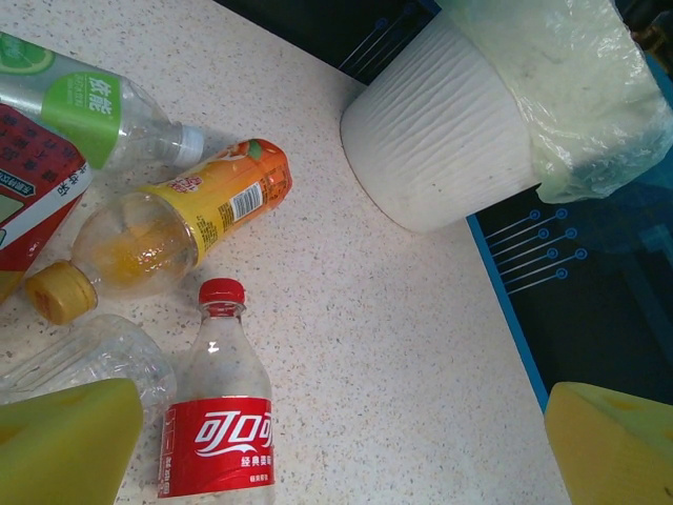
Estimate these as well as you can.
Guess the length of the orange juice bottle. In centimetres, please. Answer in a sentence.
My estimate is 19.8 cm.
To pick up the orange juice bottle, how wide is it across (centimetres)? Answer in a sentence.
I'd put it at 6.0 cm.
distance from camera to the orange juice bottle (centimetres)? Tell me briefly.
Looks like 23.9 cm.
